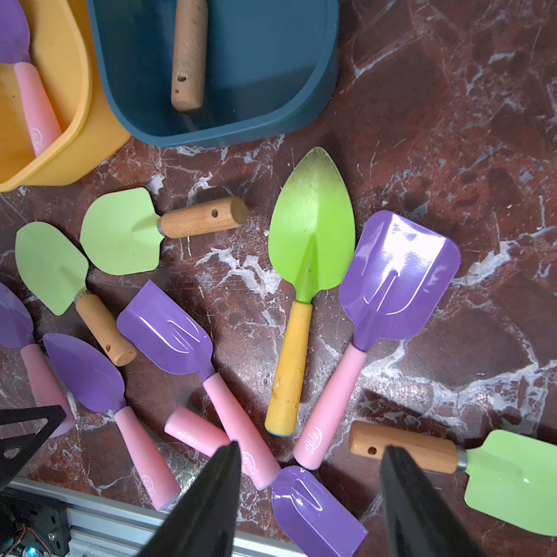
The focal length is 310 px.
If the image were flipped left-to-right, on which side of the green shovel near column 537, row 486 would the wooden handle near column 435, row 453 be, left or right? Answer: Right
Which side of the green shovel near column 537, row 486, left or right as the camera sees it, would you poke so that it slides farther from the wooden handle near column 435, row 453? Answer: Left
